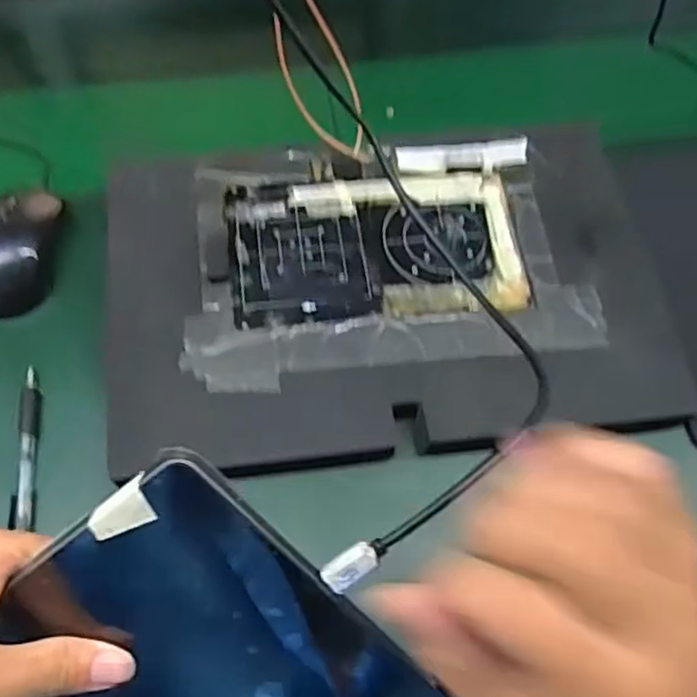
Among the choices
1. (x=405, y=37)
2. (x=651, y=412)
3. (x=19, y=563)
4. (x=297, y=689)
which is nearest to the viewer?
(x=19, y=563)

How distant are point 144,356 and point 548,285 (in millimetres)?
287

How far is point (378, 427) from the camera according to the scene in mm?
434

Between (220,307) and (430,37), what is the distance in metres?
0.462

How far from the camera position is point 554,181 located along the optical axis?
524 mm

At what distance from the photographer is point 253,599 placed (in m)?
0.413

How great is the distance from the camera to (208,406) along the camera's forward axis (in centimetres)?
42.6

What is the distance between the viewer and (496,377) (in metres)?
0.437

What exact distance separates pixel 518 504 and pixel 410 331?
256 millimetres

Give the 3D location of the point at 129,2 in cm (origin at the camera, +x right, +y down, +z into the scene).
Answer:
(-25.2, -39.4, 76.7)

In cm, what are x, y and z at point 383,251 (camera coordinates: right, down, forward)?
(2.5, -7.0, 48.9)

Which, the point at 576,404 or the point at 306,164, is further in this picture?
the point at 306,164

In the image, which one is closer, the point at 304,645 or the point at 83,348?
the point at 304,645

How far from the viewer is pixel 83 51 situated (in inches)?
30.52

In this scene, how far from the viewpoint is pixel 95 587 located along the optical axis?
407mm

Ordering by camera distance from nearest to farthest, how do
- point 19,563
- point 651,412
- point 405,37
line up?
point 19,563
point 651,412
point 405,37

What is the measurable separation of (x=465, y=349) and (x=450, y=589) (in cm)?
25.7

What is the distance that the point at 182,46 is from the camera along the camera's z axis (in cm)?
78.9

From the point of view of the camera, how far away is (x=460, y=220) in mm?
506

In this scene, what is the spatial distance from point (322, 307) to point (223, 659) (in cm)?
24.2

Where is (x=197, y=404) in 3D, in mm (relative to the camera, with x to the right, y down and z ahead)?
(-100, 37, 425)

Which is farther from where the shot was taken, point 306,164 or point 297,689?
point 306,164

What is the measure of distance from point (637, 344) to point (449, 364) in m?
0.130
